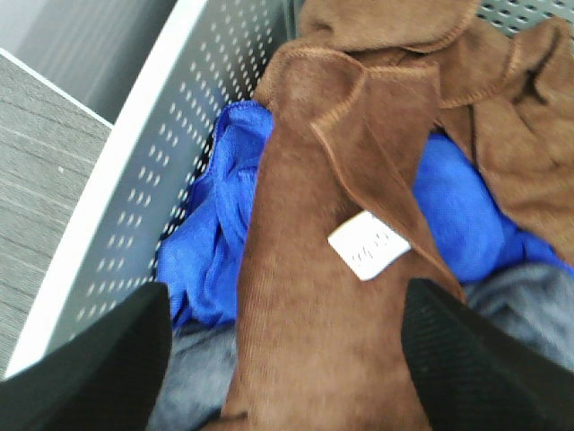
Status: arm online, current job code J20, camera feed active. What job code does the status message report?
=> The status message reports job code J20.
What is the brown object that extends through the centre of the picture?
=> It is a piece of brown cloth.
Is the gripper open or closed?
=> The gripper is open.
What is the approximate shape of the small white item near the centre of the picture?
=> The small white item is approximately square.
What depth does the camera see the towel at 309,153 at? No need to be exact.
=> The camera is 221 millimeters from the towel at 309,153.
